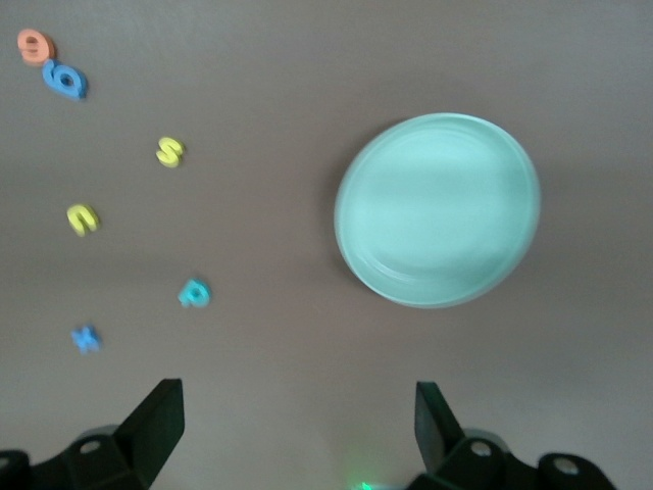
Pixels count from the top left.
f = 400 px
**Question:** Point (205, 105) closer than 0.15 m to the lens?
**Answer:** No.

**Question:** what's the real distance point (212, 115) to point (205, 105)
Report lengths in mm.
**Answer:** About 11 mm.

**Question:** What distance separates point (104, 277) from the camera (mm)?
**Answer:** The depth is 433 mm.

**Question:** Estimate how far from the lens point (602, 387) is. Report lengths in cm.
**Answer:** 50.8 cm.

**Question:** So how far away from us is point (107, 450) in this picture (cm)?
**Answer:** It's 10.6 cm away.

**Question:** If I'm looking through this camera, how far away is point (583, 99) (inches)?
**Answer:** Its depth is about 14.8 in.

